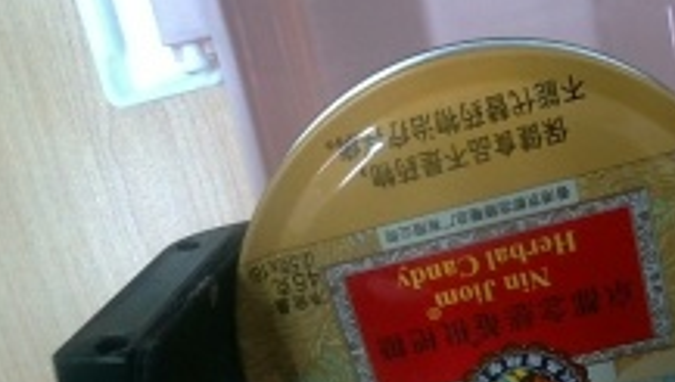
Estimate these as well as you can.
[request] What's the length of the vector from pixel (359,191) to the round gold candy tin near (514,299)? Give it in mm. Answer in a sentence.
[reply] distance from pixel (359,191) to the round gold candy tin near (514,299) is roughly 23 millimeters
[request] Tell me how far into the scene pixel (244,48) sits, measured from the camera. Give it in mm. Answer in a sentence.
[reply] In this image, the depth of pixel (244,48) is roughly 121 millimeters.
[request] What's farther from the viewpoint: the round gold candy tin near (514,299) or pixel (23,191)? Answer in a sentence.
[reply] Of the round gold candy tin near (514,299) and pixel (23,191), the more distant from the viewpoint is pixel (23,191).
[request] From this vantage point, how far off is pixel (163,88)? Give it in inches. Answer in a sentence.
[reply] Relative to the camera, pixel (163,88) sits at a depth of 5.3 inches.
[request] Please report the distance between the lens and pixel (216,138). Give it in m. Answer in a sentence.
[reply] The distance from the camera to pixel (216,138) is 0.251 meters.
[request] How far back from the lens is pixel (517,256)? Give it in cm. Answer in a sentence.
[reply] The estimated depth of pixel (517,256) from the camera is 7.7 centimeters.
